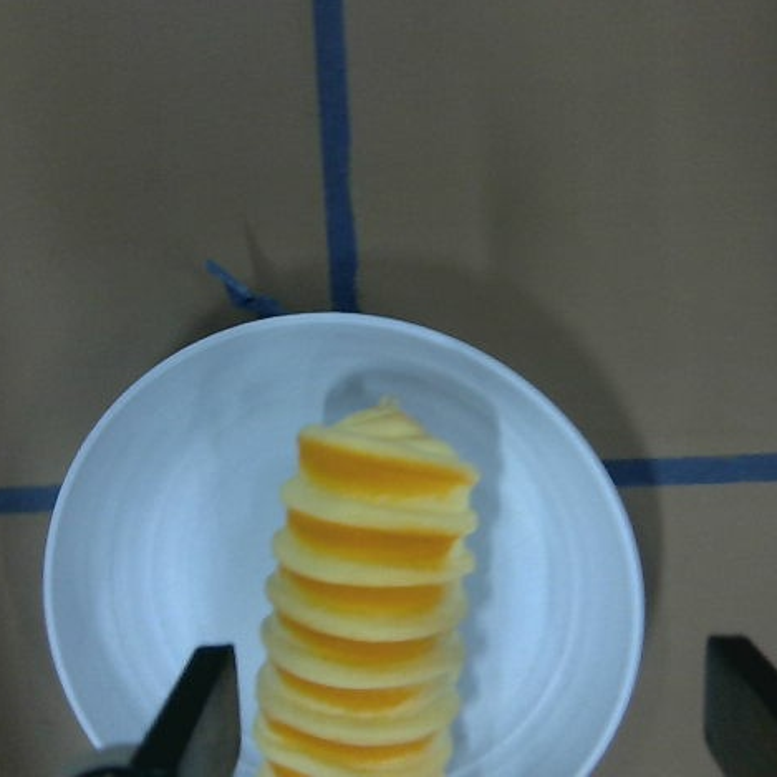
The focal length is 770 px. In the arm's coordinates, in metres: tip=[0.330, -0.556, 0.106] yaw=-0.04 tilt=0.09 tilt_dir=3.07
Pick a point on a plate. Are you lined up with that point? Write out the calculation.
Plate: pixel (168, 512)
Spot straight below the gripper: (471, 538)
Offset right in the image ≈ -0.109 m
Offset up in the image ≈ 0.000 m
Image right, in the arm's axes = (cos(yaw), sin(yaw)) = (cos(-0.04), sin(-0.04)) = (0.999, -0.040)
Image up, in the arm's axes = (-sin(yaw), cos(yaw)) = (0.040, 0.999)
Move = offset right × image right + offset up × image up = -0.109 × (0.999, -0.040) + 0.000 × (0.040, 0.999) = (-0.109, 0.004) m
New position = tip + move = (0.330, -0.556) + (-0.109, 0.004) = (0.221, -0.552) m
Distance to move = √((-0.109)² + 0.004²) = 0.109 m
Lined up (within 0.02 m)? 0.109 ≥ 0.02, so no
